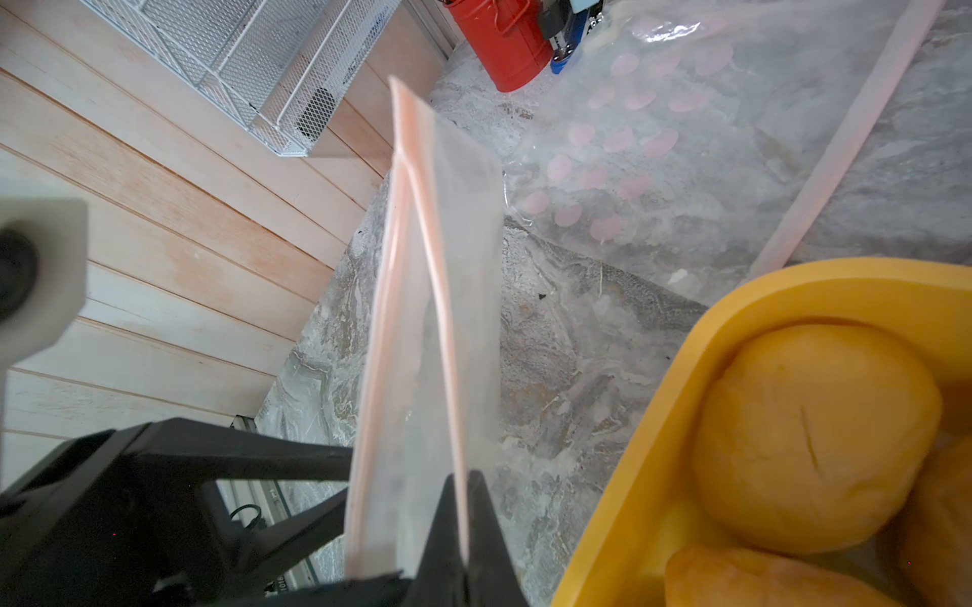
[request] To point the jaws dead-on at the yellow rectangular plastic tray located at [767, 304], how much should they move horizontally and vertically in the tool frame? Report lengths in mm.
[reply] 120 mm to the right and 25 mm up.
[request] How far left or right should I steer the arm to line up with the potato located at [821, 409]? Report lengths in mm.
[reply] 122 mm to the right.
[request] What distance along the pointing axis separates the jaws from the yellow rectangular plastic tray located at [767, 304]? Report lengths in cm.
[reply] ~6.0 cm.
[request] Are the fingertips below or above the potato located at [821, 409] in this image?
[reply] Below.
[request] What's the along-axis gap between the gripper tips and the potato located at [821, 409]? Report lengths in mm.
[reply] ~27 mm.
